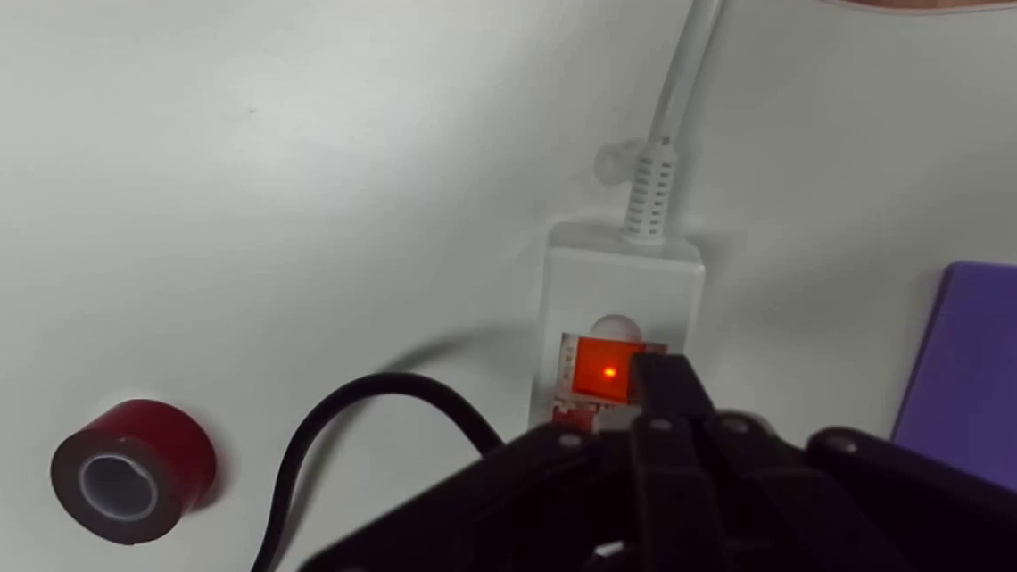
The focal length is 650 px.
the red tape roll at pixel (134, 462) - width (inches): 2.2
